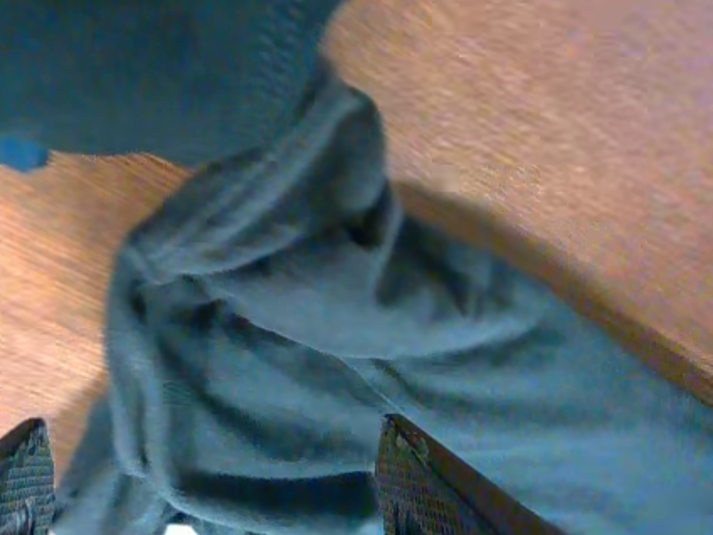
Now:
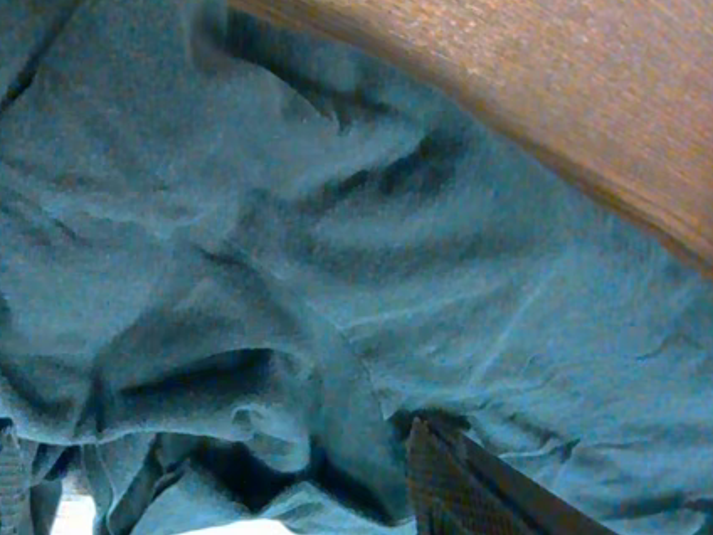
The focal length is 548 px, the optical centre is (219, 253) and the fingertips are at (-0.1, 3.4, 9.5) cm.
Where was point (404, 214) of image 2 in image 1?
[508, 382]
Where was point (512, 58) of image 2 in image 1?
[616, 250]
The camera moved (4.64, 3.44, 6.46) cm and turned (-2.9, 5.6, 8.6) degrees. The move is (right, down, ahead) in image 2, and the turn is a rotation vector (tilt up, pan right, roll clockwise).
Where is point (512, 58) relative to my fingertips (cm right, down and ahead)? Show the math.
In image 1: (616, 250)
Lens distortion: small
Without the rotation = (616, 250) rotated by (2.9, -5.6, -8.6) degrees = (535, 171)
Disparity in y = 171 - 58 = 113 px
Pixels from centre = 171 - 253 = -82 px
Depth = (focal length × move down - pixels from centre × move ahead) / disparity = (548 × 3.44 - (-82) × 6.46) / 113 = (1885.12 - (-529.72)) / 113 = 2414.84 / 113 = 21.4 cm
Right of the camera ≈ 11.6 cm
Down from the camera ≈ -7.7 cm
Offset = (right, down, depth) - fingertips = (11.6, -7.7, 21.4) - (-0.1, 3.4, 9.5) = (11.7, -11.1, 11.9) cm
Between the fingers? no
